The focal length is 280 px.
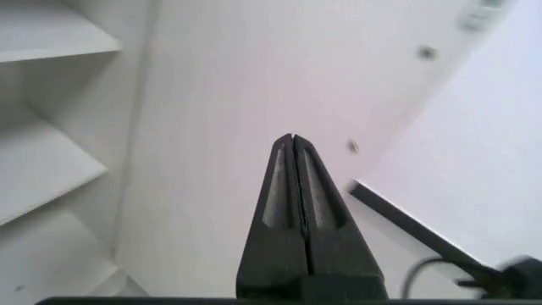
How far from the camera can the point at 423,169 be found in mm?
466

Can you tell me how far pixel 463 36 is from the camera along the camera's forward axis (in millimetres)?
324
